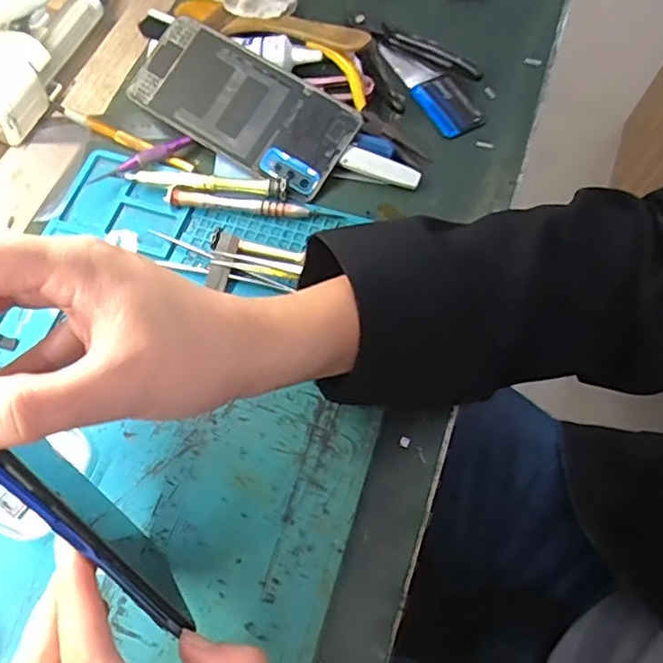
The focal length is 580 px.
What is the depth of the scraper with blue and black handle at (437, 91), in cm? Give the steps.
Endpoints: (380, 43), (460, 136)
Physical size ≈ 9.2 cm
Size in pixels = √((460 − 380)² + (136 − 43)²) = 123 px
Depth = focal length × physical size / size in pixels = 580 × 9.2 / 123 = 43.4 cm
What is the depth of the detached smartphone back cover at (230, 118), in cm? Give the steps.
Endpoints: (144, 21), (351, 139)
Physical size ≈ 16.8 cm
Size in pixels = √((351 − 144)² + (139 − 21)²) = 238 px
Depth = focal length × physical size / size in pixels = 580 × 16.8 / 238 = 40.9 cm
